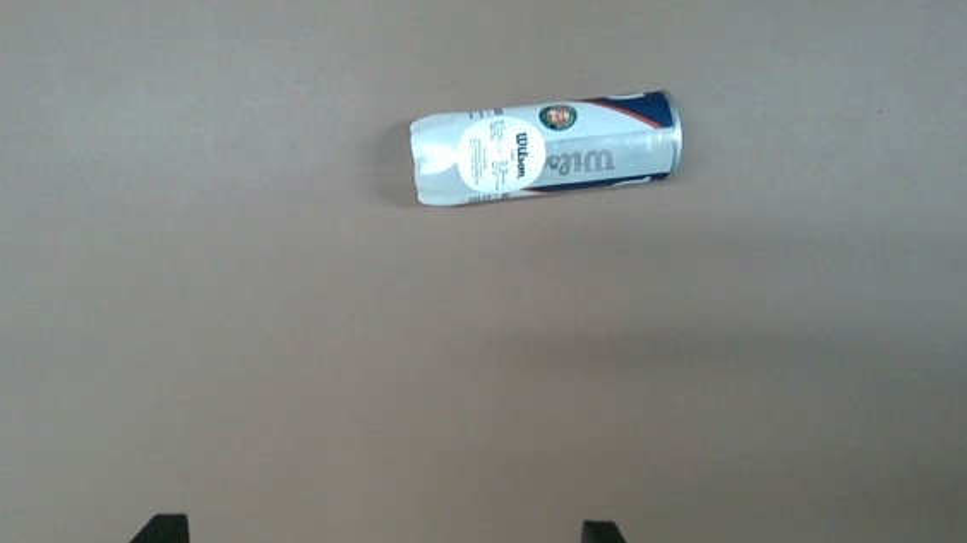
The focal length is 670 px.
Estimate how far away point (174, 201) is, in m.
0.60
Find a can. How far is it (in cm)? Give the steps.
Pixel: (535, 149)
Edges: (416, 163), (682, 134)
Span in pixels = sqrt((682 - 416)**2 + (163 - 134)**2) = 268 px
Actual span ~ 21.0 cm
Depth = focal length * actual span / span in pixels = 670 * 21.0 / 268 = 52.5 cm
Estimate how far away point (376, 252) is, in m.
0.61
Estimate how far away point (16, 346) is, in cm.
63.0
